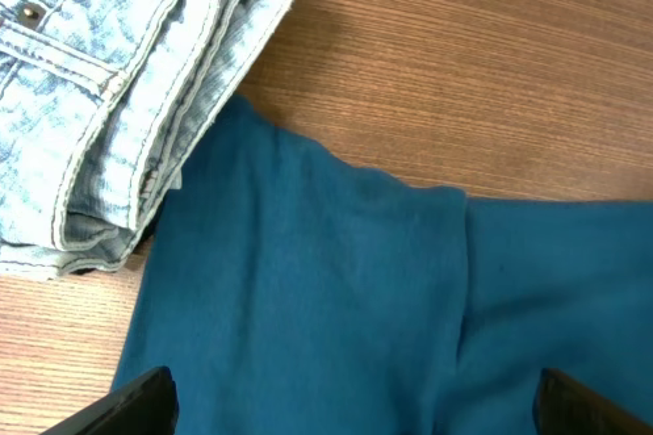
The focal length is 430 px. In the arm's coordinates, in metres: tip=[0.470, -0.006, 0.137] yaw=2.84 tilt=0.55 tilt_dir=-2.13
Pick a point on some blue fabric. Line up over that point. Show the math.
Blue fabric: pixel (363, 306)
Where the gripper would land: (314, 316)
Error right in the picture ≈ 0.028 m
Error up in the picture ≈ 0.005 m
Picture right, in the arm's axes = (cos(yaw), sin(yaw)) = (cos(2.84), sin(2.84)) = (-0.955, 0.297)
Picture up, in the arm's axes = (-sin(yaw), cos(yaw)) = (-0.297, -0.955)
Move = error right × picture right + error up × picture up = 0.028 × (-0.955, 0.297) + 0.005 × (-0.297, -0.955) = (-0.028, 0.004) m
New position = tip + move = (0.470, -0.006) + (-0.028, 0.004) = (0.442, -0.002) m
Distance to move = √((-0.028)² + 0.004²) = 0.028 m
Lined up already (within 0.02 m)? 0.028 ≥ 0.02, so no
